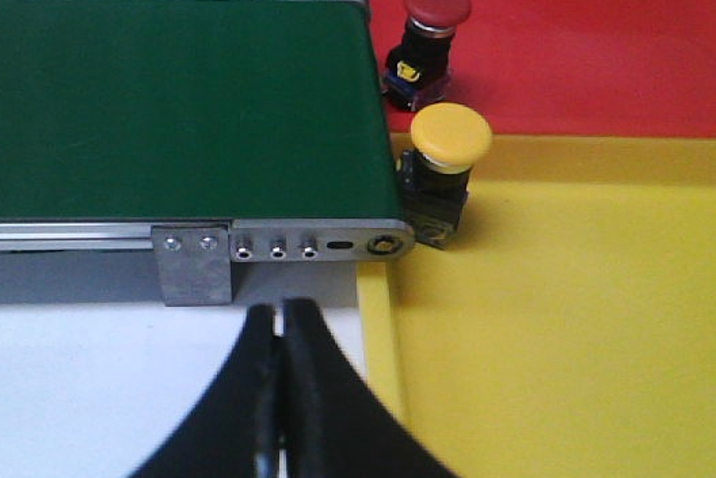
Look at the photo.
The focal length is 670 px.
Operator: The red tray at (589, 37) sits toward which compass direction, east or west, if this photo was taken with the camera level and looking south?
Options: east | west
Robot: west
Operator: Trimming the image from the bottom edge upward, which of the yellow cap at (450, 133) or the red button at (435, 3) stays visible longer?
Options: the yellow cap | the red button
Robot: the red button
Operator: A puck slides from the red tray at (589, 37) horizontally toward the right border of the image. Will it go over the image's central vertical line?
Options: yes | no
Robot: no
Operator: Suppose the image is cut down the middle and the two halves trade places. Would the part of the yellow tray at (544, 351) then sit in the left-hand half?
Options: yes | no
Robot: yes
